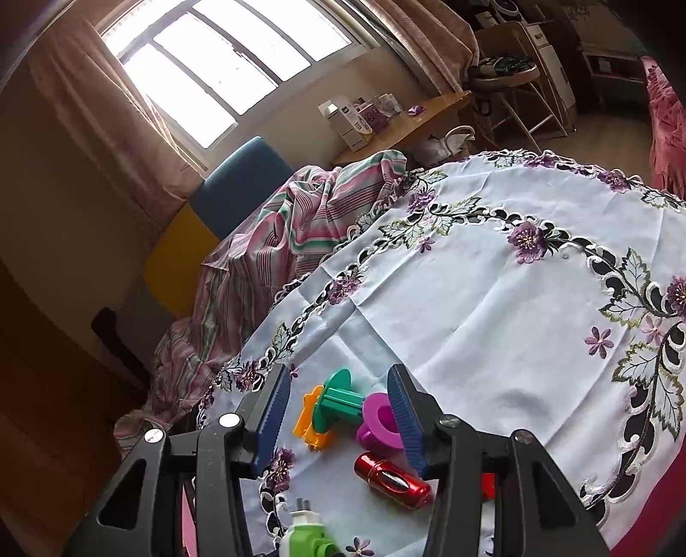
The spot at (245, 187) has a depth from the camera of 86.4 cm.
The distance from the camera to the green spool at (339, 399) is 24.5 cm.
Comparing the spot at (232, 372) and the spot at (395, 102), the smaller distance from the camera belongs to the spot at (232, 372).
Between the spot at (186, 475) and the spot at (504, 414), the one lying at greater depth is the spot at (504, 414).
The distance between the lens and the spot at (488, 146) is 77.3 cm.
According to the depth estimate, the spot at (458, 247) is 30.8 cm from the camera.
